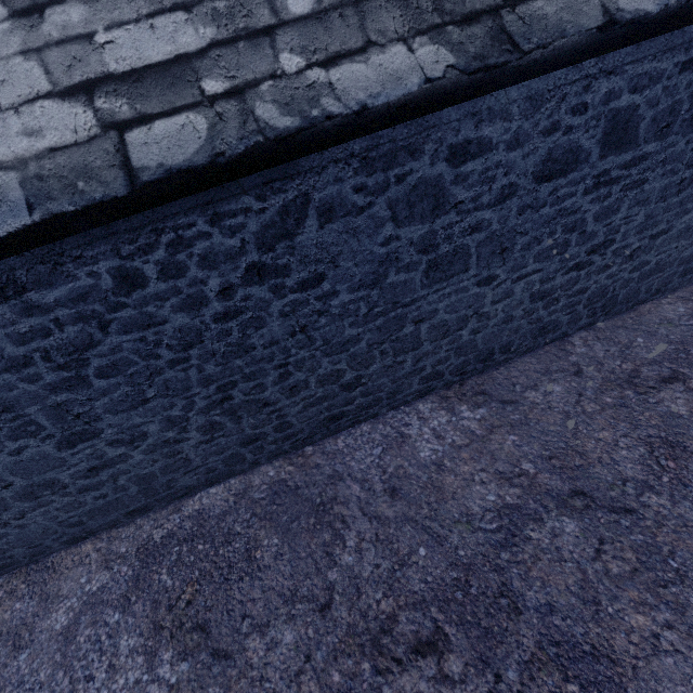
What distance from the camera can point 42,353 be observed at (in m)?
2.39

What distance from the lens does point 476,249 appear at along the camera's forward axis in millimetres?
3010

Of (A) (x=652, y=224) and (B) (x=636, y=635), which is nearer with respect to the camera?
(B) (x=636, y=635)

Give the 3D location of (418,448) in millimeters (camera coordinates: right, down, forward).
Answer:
(726, 1032, 3494)

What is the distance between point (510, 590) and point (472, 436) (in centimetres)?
129

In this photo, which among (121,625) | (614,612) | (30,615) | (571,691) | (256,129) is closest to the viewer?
(256,129)

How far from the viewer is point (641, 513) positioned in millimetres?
2652

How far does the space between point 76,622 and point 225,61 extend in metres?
4.50

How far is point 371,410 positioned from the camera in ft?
12.5

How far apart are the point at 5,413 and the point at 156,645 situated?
84.4 inches

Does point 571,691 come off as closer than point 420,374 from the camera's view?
Yes

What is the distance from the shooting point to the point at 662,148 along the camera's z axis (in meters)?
3.00

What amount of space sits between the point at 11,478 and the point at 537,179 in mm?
4983

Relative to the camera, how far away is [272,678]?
2439 mm

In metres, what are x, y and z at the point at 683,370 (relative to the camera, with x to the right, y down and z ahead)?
(3.36, 0.24, 3.45)

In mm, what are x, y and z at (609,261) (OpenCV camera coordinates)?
(2734, -885, 3607)

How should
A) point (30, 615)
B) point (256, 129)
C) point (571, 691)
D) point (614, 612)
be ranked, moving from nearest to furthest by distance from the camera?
1. point (256, 129)
2. point (571, 691)
3. point (614, 612)
4. point (30, 615)

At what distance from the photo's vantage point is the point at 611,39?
2.19 m

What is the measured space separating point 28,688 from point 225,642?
1644 millimetres

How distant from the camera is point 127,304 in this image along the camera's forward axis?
2.38m

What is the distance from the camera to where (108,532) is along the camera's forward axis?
3.61 m

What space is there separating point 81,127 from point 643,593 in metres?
4.49

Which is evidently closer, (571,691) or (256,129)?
(256,129)
